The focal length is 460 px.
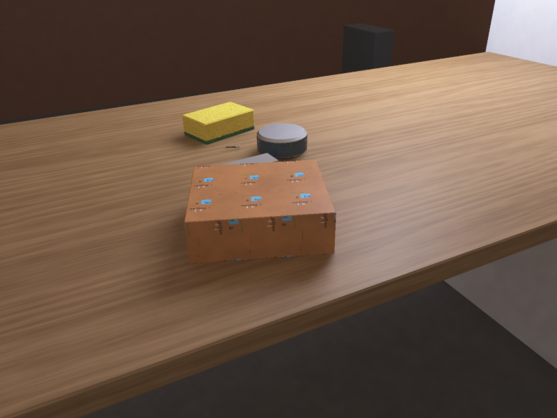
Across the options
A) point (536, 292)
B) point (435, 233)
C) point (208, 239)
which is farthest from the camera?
point (536, 292)

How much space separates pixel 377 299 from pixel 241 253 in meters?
0.154

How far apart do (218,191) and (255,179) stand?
53 mm

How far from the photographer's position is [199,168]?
0.607 meters

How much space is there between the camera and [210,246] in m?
0.508

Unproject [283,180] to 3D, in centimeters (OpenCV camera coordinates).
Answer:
(0.6, -3.6, 57.2)

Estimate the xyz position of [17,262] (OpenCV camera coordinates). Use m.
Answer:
(-0.296, 0.061, 0.527)

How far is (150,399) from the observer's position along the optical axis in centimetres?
142.6

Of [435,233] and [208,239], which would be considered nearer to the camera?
[208,239]

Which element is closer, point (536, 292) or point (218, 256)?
point (218, 256)

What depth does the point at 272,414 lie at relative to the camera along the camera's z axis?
1370mm

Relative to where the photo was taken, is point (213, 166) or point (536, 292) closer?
point (213, 166)

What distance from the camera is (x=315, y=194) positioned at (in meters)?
0.537

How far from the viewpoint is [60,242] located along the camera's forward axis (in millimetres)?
563

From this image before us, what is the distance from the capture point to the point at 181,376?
0.413 metres

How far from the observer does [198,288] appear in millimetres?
480

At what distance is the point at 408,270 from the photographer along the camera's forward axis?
49.7 cm

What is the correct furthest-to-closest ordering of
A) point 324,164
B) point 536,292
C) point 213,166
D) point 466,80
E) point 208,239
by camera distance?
point 536,292
point 466,80
point 324,164
point 213,166
point 208,239

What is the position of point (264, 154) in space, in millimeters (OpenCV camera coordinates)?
(-23, -86, 733)

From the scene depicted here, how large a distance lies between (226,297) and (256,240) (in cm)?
7.5

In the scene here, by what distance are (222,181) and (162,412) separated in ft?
3.516

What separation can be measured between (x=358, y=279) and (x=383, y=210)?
6.06 inches

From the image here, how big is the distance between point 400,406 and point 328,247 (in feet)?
3.492
